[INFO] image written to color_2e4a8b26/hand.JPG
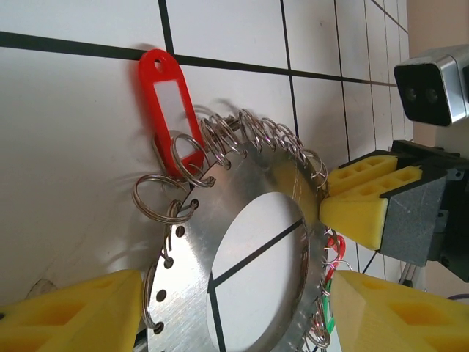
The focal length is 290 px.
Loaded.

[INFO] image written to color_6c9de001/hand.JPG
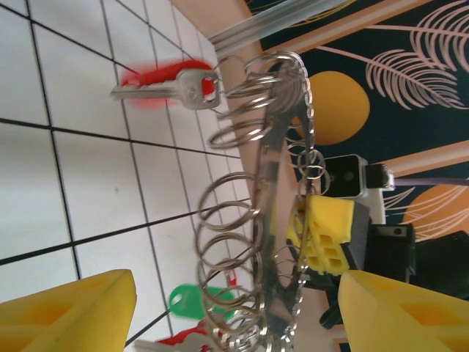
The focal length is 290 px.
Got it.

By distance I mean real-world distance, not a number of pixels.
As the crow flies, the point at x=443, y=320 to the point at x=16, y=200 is 9.8 inches.
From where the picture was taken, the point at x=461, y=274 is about 9.9 inches away.
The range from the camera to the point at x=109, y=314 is 3.1 inches.
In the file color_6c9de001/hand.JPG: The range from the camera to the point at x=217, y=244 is 18.8 inches.
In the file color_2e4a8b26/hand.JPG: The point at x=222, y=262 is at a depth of 5.4 inches.
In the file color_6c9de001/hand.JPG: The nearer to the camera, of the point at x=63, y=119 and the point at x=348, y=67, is the point at x=63, y=119.
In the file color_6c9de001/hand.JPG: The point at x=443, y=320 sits 2.6 inches from the camera.
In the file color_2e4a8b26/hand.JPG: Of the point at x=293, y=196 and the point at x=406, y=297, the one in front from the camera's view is the point at x=406, y=297.
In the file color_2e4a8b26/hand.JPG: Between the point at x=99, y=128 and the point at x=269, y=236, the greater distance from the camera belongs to the point at x=269, y=236.
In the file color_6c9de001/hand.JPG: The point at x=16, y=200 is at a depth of 8.1 inches.
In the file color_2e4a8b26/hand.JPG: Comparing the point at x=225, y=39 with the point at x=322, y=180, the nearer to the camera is the point at x=225, y=39.
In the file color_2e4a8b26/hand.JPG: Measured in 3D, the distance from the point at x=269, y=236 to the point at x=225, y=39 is 4.3 inches.
